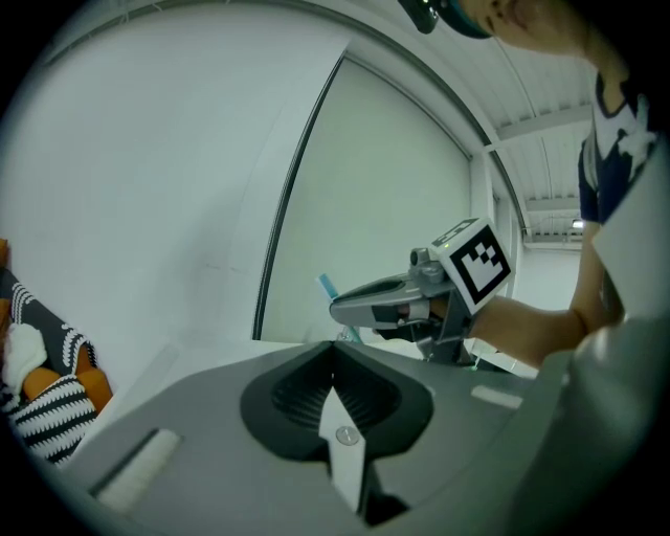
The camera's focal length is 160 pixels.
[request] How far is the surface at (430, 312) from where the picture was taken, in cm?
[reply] Its depth is about 14 centimeters.
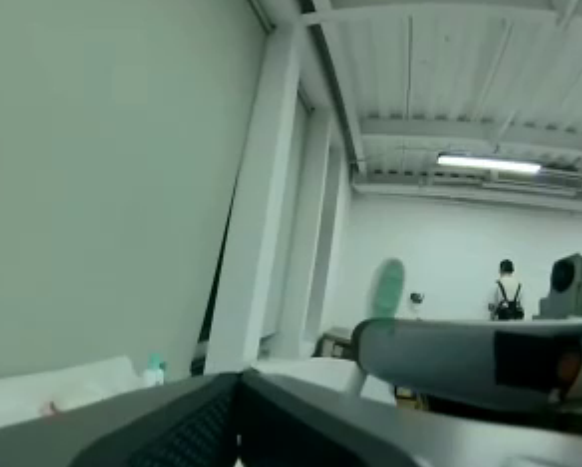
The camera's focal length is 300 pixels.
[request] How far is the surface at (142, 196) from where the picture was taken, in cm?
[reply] Its depth is about 91 centimeters.
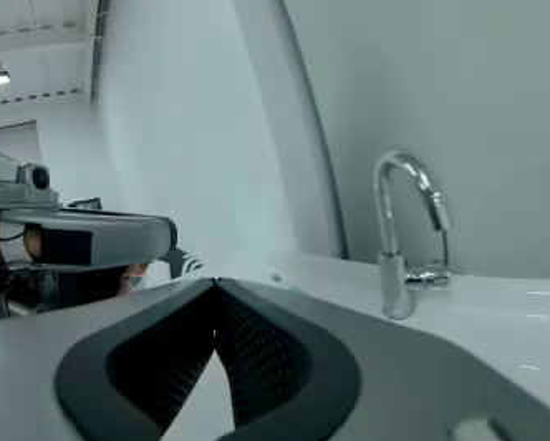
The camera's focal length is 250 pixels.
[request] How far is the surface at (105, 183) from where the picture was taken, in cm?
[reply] Its depth is about 359 centimeters.
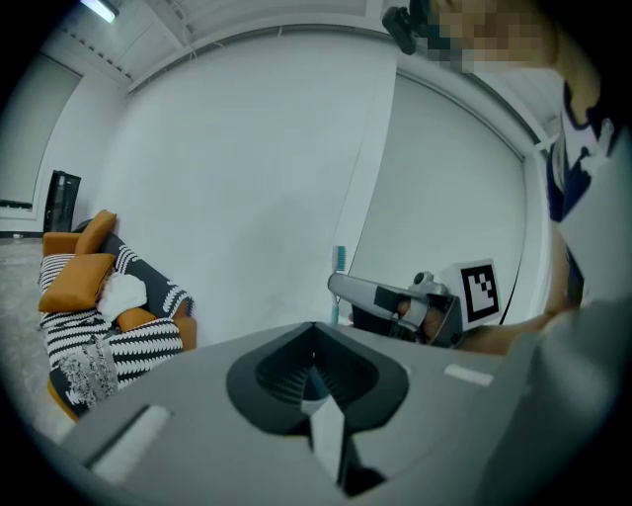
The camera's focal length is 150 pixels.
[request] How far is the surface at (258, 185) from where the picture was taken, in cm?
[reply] Its depth is about 56 centimeters.
